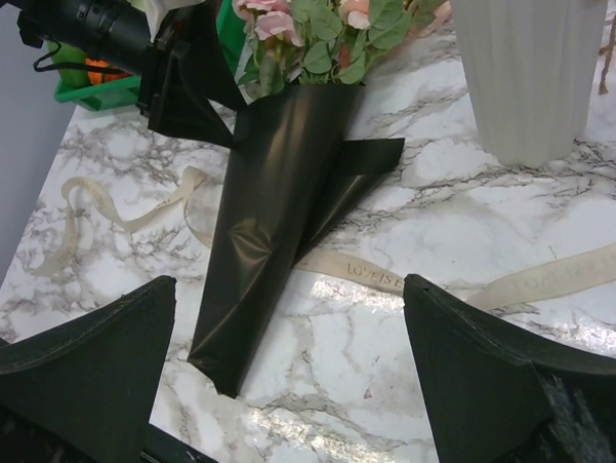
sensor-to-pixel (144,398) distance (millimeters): 117
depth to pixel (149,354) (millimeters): 121
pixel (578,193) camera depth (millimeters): 321
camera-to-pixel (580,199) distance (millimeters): 319
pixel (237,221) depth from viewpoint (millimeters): 395
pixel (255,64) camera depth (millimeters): 490
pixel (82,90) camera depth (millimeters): 643
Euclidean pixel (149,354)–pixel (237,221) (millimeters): 278
